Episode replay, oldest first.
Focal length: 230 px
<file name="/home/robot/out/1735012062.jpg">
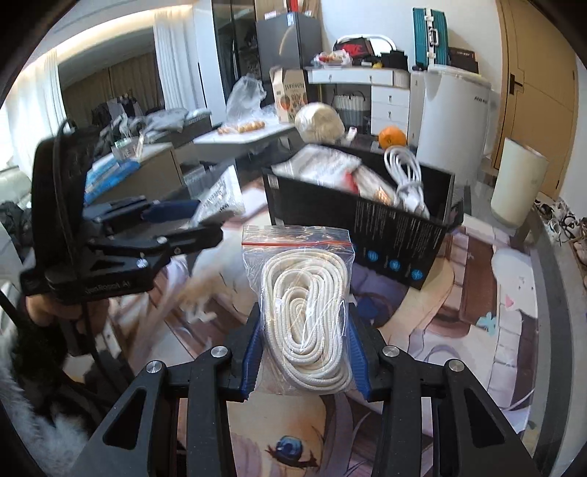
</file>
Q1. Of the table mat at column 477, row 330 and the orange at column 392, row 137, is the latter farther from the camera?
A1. yes

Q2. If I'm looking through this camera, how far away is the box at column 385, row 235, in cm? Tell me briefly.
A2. Estimated at 17 cm.

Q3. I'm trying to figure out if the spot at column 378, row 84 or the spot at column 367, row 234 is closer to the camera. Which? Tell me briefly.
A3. the spot at column 367, row 234

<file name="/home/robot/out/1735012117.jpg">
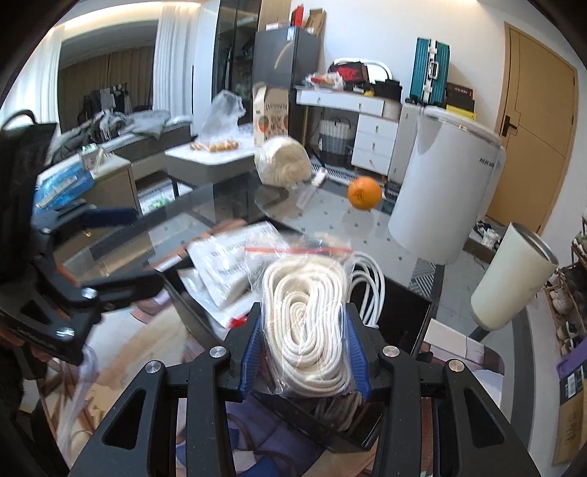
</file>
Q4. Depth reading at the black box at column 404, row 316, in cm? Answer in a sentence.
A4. It's 16 cm away.

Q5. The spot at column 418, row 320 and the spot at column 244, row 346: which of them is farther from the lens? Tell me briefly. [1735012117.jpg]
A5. The spot at column 418, row 320, by depth.

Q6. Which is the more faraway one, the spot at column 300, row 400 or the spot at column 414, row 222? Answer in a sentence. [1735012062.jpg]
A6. The more distant is the spot at column 414, row 222.

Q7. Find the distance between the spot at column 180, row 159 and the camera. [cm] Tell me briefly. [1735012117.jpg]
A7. 97 cm.

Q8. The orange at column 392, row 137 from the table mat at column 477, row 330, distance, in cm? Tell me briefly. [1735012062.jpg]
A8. Straight line: 42 cm.

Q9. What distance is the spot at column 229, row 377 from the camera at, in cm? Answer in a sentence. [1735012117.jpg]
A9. I'd say 7 cm.

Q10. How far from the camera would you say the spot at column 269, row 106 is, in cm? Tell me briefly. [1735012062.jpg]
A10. 116 cm, roughly.

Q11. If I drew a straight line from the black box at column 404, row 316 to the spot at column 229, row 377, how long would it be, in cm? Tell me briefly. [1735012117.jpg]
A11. Estimated: 14 cm.

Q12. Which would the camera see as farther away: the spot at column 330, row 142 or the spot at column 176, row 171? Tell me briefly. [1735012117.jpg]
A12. Farther: the spot at column 330, row 142

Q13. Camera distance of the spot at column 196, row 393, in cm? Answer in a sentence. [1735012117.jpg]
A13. Its depth is about 5 cm.

